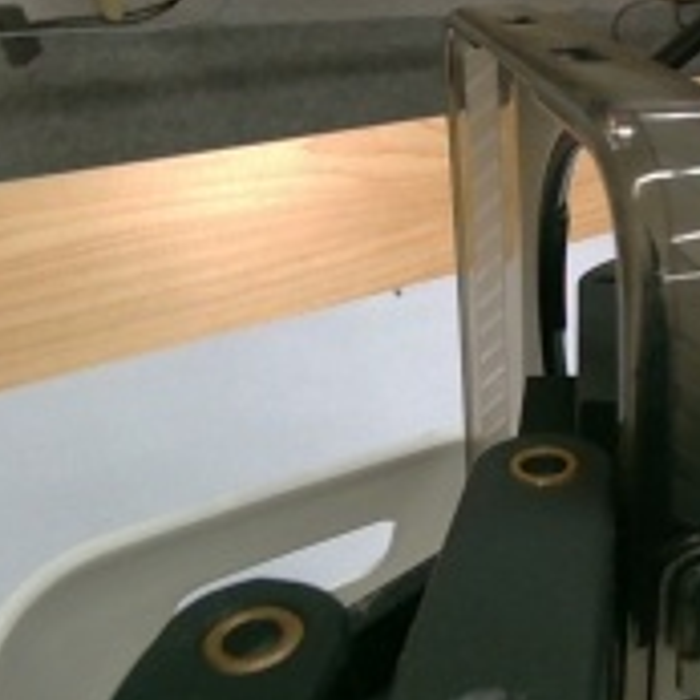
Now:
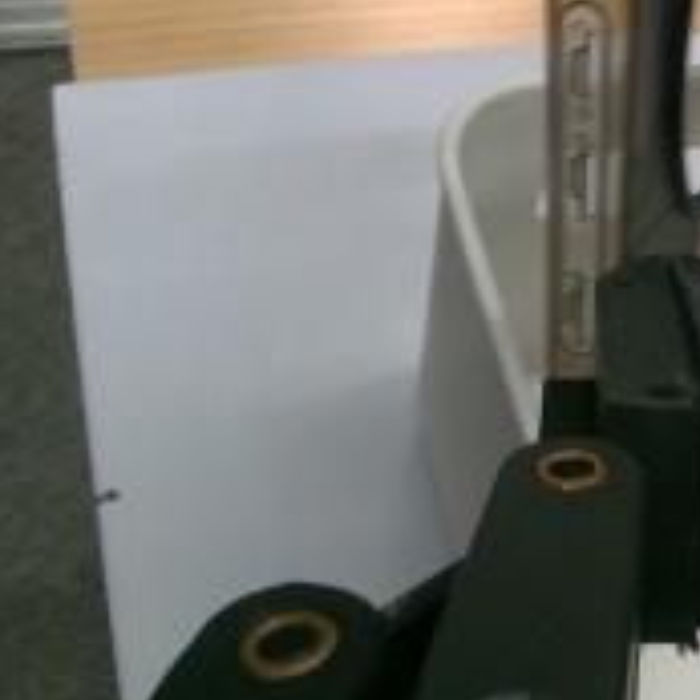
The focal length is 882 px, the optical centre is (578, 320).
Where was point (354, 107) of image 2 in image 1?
[2, 454]
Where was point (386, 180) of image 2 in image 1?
[45, 542]
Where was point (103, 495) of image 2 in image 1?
out of view
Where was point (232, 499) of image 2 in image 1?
out of view
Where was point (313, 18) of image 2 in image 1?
out of view
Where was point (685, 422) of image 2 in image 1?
on the gripper
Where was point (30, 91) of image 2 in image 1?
out of view
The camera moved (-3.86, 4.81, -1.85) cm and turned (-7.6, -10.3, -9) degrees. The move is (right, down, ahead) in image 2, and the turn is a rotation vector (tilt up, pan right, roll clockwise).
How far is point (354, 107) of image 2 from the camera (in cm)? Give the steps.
Same point in image 1: (2, 454)
Lens distortion: small
Without the rotation = (2, 454) rotated by (7.6, 10.3, 9) degrees = (205, 258)
Shift in y = 258 - 107 = 151 px
Pixels from centre = 258 - 320 = -62 px
Depth = (focal length * move down - pixels from centre * move ahead) / shift = (882 * 4.81 - (-62) * (-1.85)) / 151 = (4242.42 - 114.7) / 151 = 4127.72 / 151 = 27.3 cm
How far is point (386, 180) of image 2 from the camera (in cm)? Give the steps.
Same point in image 1: (45, 542)
Lens distortion: small
Without the rotation = (45, 542) rotated by (7.6, 10.3, 9) degrees = (233, 343)
Shift in y = 343 - 180 = 163 px
Pixels from centre = 343 - 320 = 23 px
Depth = (focal length * move down - pixels from centre * move ahead) / shift = (882 * 4.81 - 23 * (-1.85)) / 163 = (4242.42 - (-42.55)) / 163 = 4284.97 / 163 = 26.3 cm
